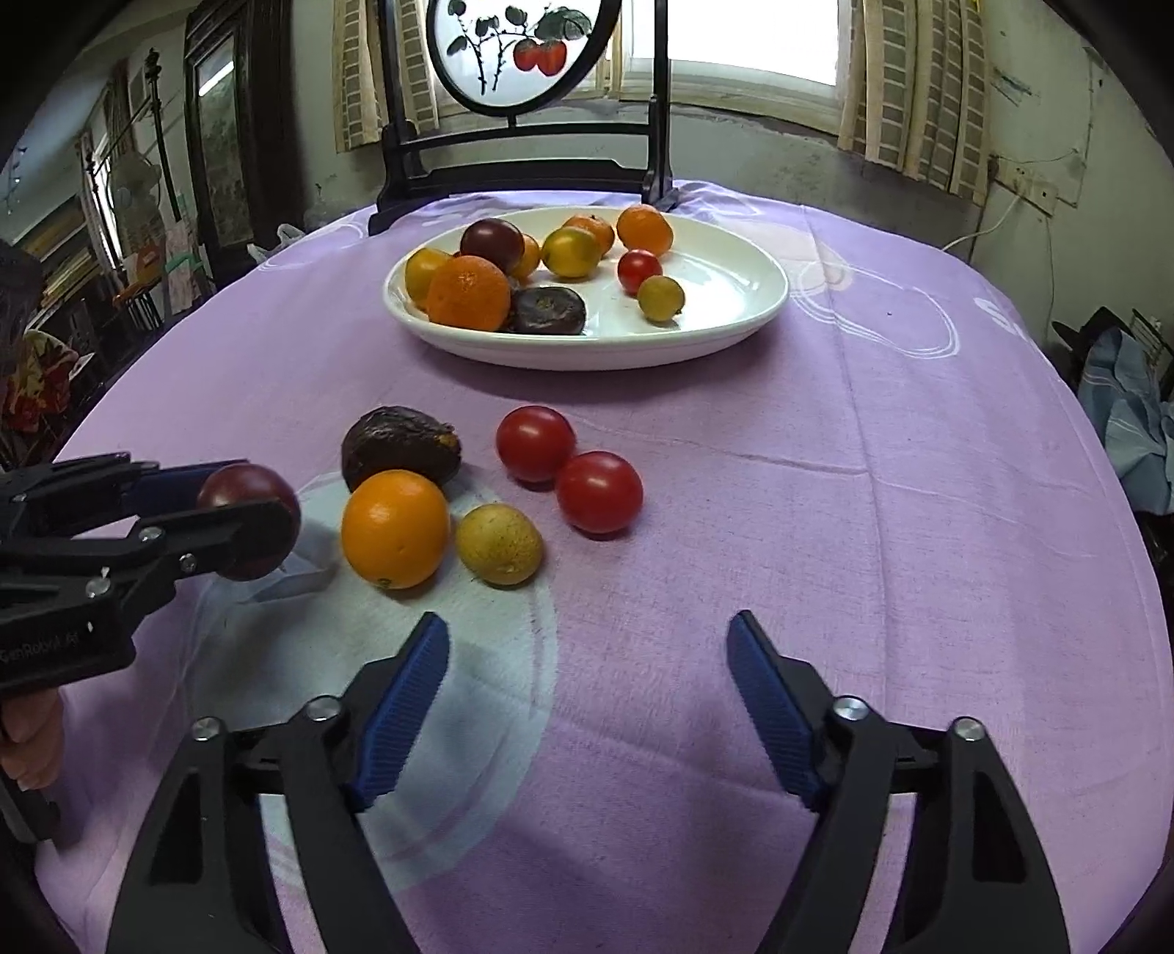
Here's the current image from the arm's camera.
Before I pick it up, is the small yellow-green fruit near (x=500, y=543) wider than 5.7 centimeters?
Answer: no
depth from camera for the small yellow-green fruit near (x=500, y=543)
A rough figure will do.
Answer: about 13 centimeters
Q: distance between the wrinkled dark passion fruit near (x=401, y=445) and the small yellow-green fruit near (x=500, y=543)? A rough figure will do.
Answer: about 5 centimeters
